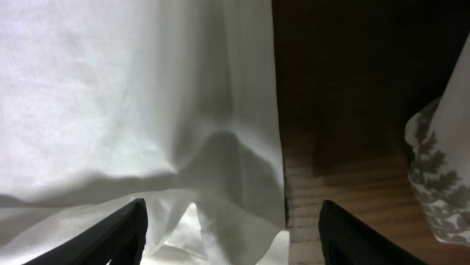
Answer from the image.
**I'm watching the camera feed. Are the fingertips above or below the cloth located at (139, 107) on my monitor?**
below

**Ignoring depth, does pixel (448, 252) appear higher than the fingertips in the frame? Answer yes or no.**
no

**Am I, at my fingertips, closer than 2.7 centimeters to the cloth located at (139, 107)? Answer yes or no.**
no

